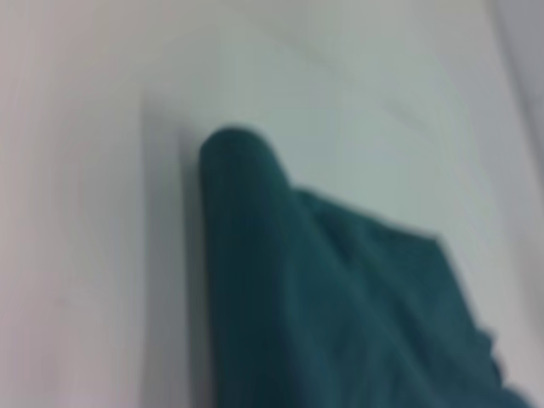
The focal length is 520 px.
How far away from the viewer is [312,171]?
0.373 metres

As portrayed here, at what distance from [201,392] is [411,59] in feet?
1.564

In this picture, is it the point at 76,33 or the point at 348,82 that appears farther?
the point at 348,82

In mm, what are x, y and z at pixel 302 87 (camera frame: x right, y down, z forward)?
(28, -93, 403)

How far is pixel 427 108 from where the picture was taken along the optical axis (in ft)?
1.910

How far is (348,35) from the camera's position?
49.6 centimetres

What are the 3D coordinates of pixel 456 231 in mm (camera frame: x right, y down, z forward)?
(191, 24, 525)

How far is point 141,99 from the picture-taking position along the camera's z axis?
28.0 centimetres

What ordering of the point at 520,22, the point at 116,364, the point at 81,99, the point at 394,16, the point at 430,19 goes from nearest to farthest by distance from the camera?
the point at 116,364
the point at 81,99
the point at 394,16
the point at 430,19
the point at 520,22

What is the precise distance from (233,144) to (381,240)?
0.485ft

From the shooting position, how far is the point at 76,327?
0.698ft

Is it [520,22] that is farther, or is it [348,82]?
[520,22]

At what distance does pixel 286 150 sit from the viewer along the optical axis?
35.9 cm

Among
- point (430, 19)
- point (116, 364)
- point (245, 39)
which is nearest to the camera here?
point (116, 364)

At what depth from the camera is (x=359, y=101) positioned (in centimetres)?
46.7

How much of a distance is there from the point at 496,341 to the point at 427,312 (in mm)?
203

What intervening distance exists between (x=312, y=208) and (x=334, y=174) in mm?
66

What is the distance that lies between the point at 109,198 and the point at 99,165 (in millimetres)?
17

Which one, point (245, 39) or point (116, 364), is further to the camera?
point (245, 39)

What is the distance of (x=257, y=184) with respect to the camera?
262 millimetres

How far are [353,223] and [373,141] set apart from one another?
0.136m

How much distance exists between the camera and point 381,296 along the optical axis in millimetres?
322

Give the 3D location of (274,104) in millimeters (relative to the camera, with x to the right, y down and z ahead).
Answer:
(6, -74, 368)
